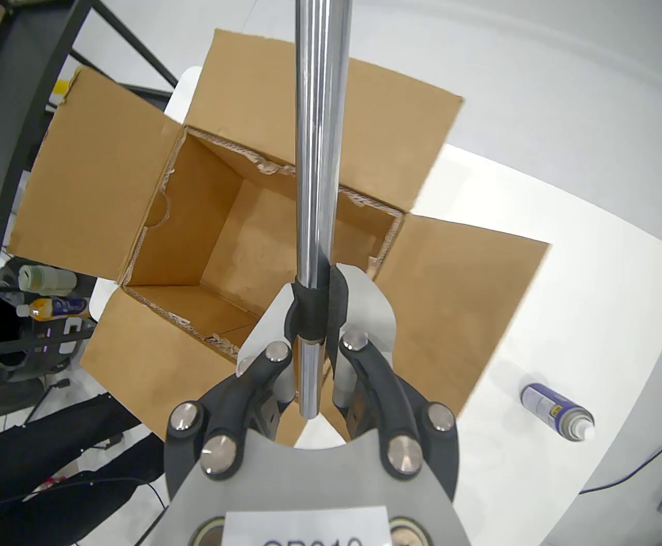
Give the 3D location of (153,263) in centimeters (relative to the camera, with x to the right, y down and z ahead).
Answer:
(-25.2, -0.8, 36.4)

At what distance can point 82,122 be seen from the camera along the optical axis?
9.87 inches

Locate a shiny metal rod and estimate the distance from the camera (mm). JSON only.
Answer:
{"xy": [317, 154], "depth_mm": 83}

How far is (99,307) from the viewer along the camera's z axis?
0.52 meters

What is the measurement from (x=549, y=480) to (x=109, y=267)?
71.4cm

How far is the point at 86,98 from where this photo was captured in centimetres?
24.6

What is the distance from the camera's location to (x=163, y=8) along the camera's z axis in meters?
1.26

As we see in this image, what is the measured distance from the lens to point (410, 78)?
0.25m

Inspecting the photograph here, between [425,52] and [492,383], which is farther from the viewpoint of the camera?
[425,52]

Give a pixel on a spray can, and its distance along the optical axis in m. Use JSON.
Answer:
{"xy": [555, 410], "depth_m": 0.301}

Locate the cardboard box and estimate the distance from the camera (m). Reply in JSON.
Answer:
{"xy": [155, 216], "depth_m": 0.338}

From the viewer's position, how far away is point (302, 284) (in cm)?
11.5

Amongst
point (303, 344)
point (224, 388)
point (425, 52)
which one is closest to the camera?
point (224, 388)

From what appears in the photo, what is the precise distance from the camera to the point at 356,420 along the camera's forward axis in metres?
0.08

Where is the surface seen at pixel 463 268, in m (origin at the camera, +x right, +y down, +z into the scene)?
(0.125, -0.001, 0.226)

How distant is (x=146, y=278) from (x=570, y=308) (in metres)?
0.64

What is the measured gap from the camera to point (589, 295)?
35.6 centimetres

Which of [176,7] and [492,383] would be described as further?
[176,7]

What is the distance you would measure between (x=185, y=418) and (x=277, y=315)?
46mm

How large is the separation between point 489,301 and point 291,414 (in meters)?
0.22
